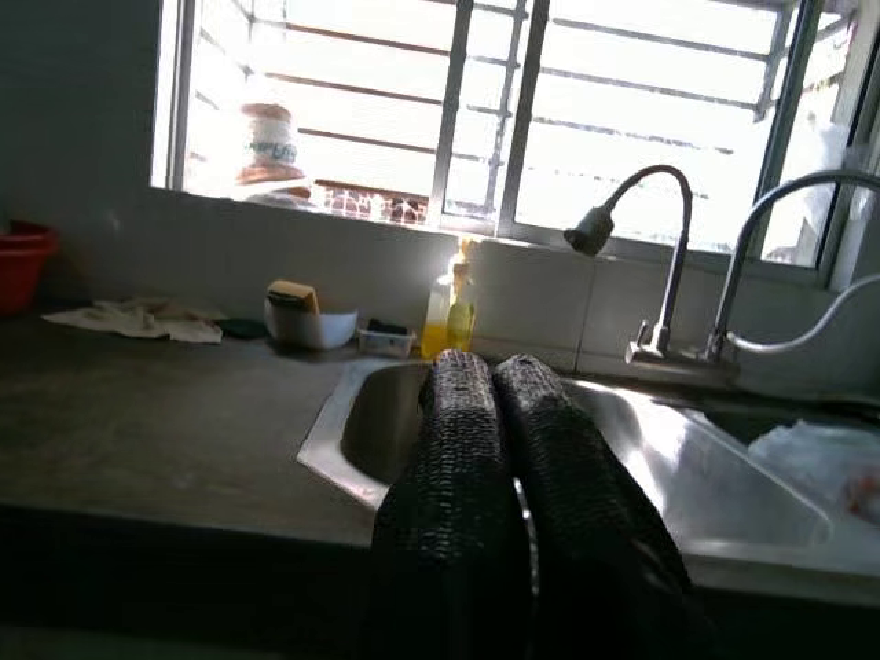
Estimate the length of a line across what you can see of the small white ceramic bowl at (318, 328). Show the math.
True size ≈ 11.5 cm
Edges: (266, 322), (353, 332)
Size in pixels = √((353 − 266)² + (332 − 322)²) = 88 px
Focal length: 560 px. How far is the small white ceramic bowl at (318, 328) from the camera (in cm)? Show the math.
Distance = focal length × true size ÷ size in pixels = 560 × 11.5 ÷ 88 = 73.2 cm
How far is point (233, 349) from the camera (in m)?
0.683
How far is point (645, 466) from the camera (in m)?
0.739
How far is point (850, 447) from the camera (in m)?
0.544
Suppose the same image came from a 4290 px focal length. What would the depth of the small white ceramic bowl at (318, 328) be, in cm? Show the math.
Distance = focal length × true size ÷ size in pixels = 4290 × 11.5 ÷ 88 = 560.6 cm
